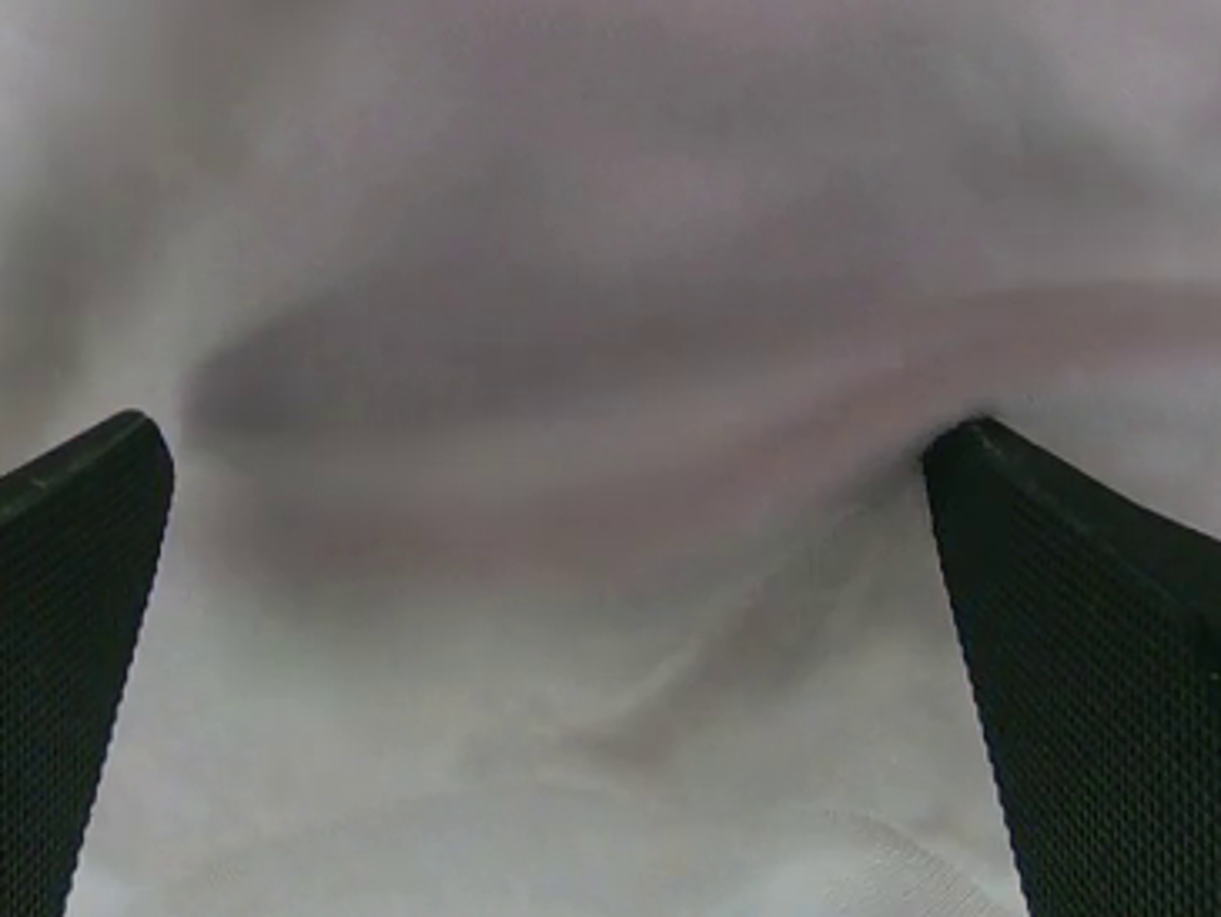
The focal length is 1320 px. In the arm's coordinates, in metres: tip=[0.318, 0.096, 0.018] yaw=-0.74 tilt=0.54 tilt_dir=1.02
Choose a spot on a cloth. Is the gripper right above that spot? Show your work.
Cloth: at (563, 1)
Going straight down, the gripper lands at: (544, 420)
Gap right in the picture ≈ 0.004 m
Gap up in the picture ≈ 0.049 m
Picture right, in the arm's axes = (cos(yaw), sin(yaw)) = (cos(-0.74), sin(-0.74)) = (0.738, -0.674)
Picture up, in the arm's axes = (-sin(yaw), cos(yaw)) = (0.674, 0.738)
Move = gap right × picture right + gap up × picture up = 0.004 × (0.738, -0.674) + 0.049 × (0.674, 0.738) = (0.036, 0.033) m
Goal = tip + move = (0.318, 0.096) + (0.036, 0.033) = (0.354, 0.129) m
Length of the move = √(0.036² + 0.033²) = 0.049 m
Lined up (within 0.02 m)? 0.049 ≥ 0.02, so no
